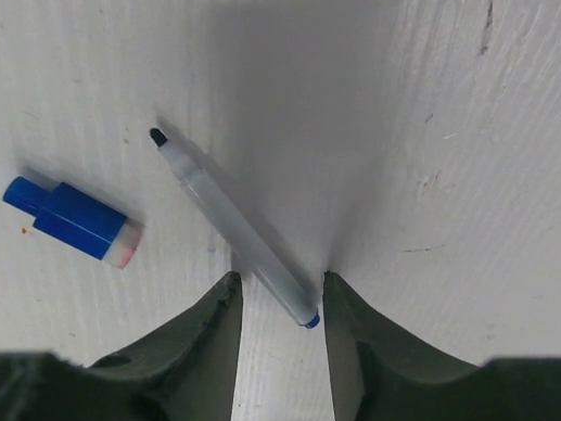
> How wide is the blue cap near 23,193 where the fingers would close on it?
1 centimetre
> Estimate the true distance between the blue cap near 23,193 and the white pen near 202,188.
5 centimetres
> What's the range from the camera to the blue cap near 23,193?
13 centimetres
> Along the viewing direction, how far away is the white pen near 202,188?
13 centimetres
